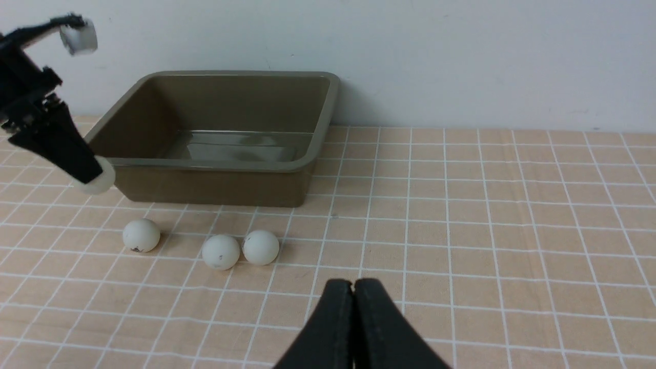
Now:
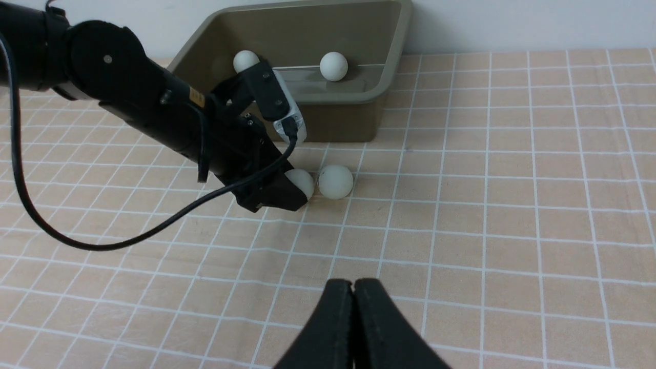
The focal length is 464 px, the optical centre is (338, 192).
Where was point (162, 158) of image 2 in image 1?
[80, 219]
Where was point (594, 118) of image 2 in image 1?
[501, 192]
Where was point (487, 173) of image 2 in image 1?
[406, 241]
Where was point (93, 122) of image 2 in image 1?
[8, 178]
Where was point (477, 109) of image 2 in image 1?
[399, 179]
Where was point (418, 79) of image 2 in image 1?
[346, 149]
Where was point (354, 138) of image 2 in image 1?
[282, 204]
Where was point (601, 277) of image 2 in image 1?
[508, 343]
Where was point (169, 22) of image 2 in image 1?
[99, 82]
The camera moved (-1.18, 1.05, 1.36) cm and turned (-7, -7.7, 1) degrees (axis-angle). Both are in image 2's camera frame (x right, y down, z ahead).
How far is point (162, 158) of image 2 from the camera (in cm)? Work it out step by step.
Match in image 1: (80, 219)
Lens distortion: small
Without the rotation = (80, 219) rotated by (7, 7.7, -1) degrees = (156, 166)
Shift in y = 166 − 158 = 8 px, too small to triangulate
Estimated depth ≈ 64.3 cm
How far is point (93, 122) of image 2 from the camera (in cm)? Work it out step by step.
Match in image 1: (8, 178)
Lens distortion: small
Without the rotation = (8, 178) rotated by (7, 7.7, -1) degrees = (91, 129)
Shift in y = 129 − 122 = 7 px, too small to triangulate
Estimated depth ≈ 74.8 cm
